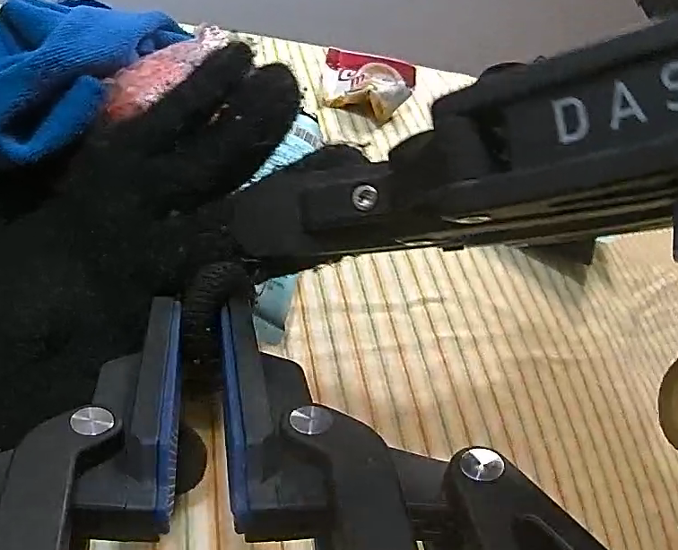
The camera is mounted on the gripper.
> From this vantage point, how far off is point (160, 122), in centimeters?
I'd estimate 15.1cm.
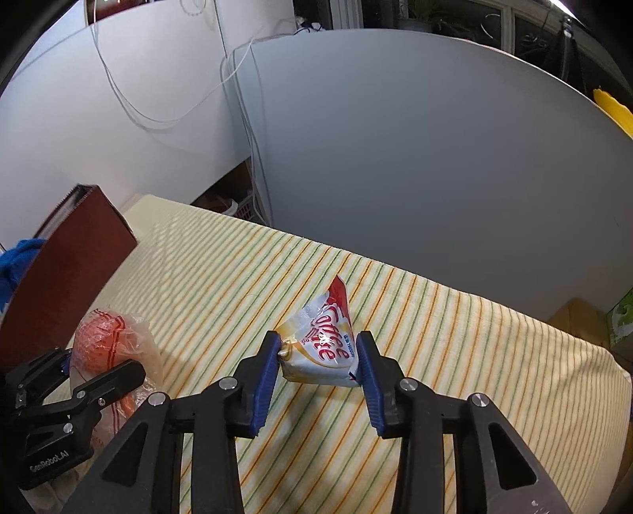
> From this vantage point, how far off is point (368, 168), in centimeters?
I'd estimate 47.9cm.
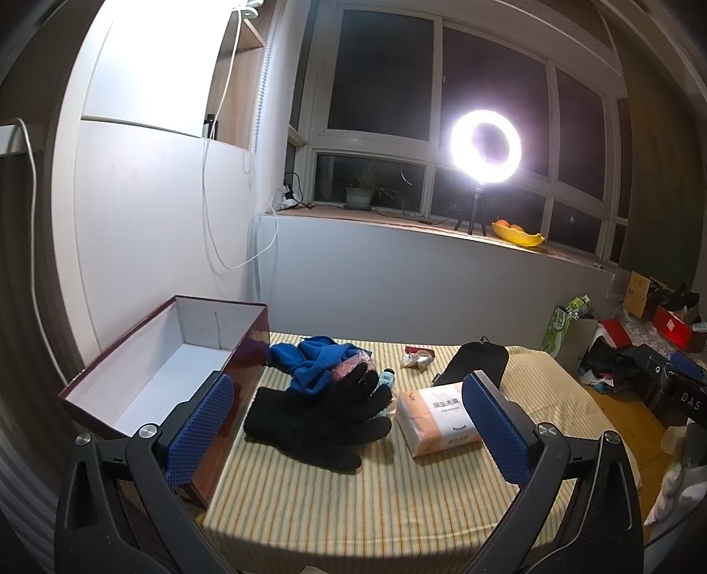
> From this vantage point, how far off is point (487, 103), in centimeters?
I'd estimate 118.7cm.
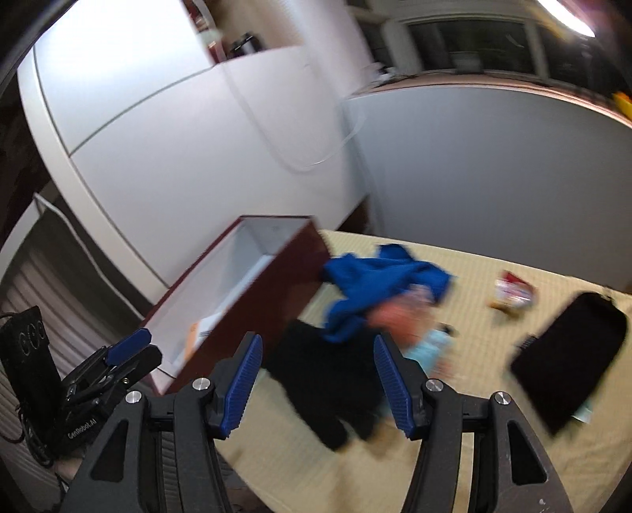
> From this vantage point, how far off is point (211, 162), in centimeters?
I'd estimate 37.7cm.
